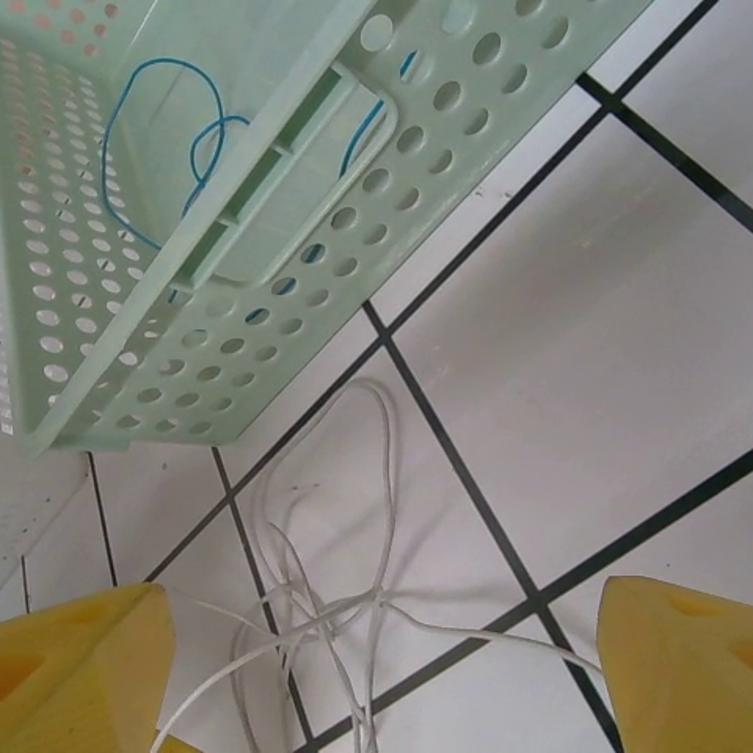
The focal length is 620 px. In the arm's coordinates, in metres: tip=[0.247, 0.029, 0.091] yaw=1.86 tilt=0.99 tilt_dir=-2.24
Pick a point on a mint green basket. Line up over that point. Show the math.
Mint green basket: pixel (170, 344)
Spot straight below the gripper: (609, 589)
Error right in the picture ≈ -0.104 m
Error up in the picture ≈ 0.075 m
Picture right, in the arm's axes = (cos(yaw), sin(yaw)) = (cos(1.86), sin(1.86)) = (-0.285, 0.958)
Picture up, in the arm's axes = (-sin(yaw), cos(yaw)) = (-0.958, -0.285)
Move = error right · picture right + error up · picture up = -0.104 · (-0.285, 0.958) + 0.075 · (-0.958, -0.285) = (-0.042, -0.121) m
Goal = tip + move = (0.247, 0.029) + (-0.042, -0.121) = (0.205, -0.092) m
Distance to move = √((-0.042)² + (-0.121)²) = 0.128 m
Lined up before moving (within 0.02 m)? 0.128 ≥ 0.02, so no
